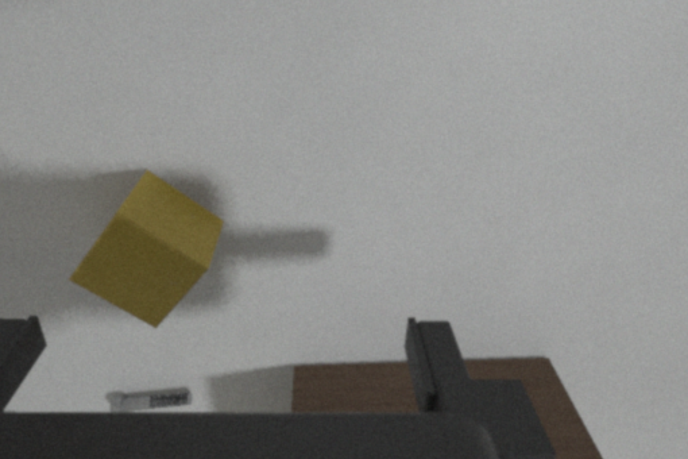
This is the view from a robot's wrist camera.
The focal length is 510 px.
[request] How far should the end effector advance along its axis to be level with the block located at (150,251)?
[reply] About 2.3cm.
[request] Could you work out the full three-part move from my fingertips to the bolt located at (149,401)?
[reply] Left 5.0cm; down 8.5cm; forward 5.2cm.
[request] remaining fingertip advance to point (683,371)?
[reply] About 5.6cm.
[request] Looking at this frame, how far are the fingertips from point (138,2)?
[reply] About 10.0cm.
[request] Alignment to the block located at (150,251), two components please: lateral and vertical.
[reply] Left 2.6cm; up 1.2cm.
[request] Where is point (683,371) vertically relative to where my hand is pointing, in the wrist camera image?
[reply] Down 7.3cm.
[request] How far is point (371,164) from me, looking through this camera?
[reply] About 17.6cm.
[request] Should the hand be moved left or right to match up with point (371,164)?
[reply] Right.
